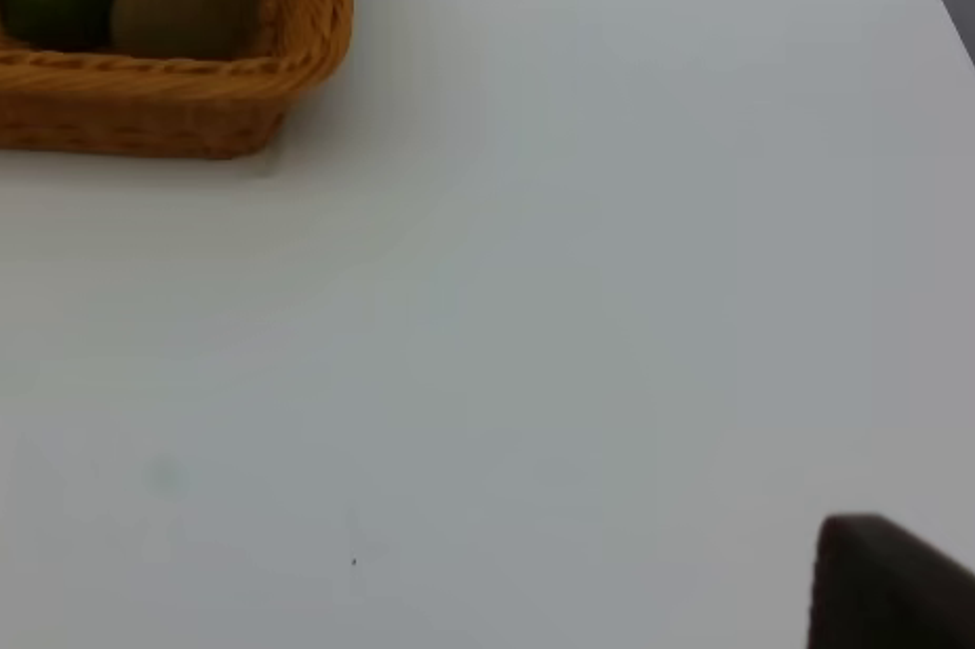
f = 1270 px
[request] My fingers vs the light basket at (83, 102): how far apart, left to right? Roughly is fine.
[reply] 10 centimetres to the left
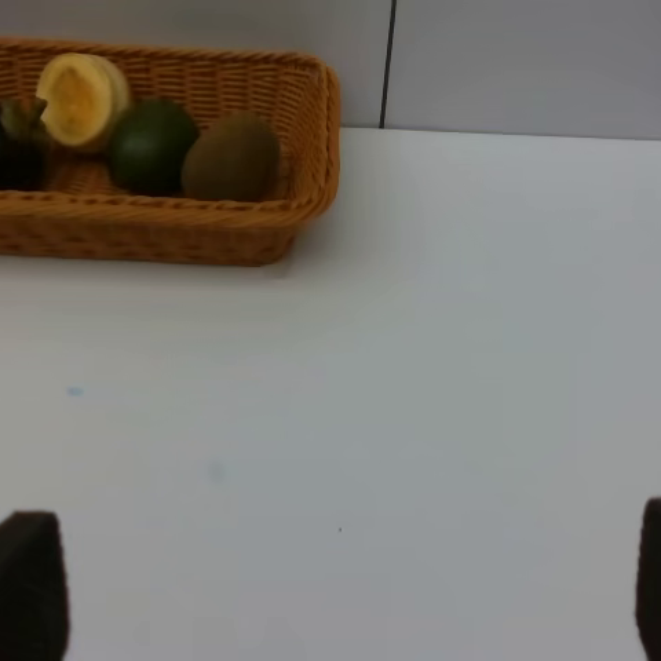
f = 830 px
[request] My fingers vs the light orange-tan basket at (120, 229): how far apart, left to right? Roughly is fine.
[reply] 13 centimetres to the left
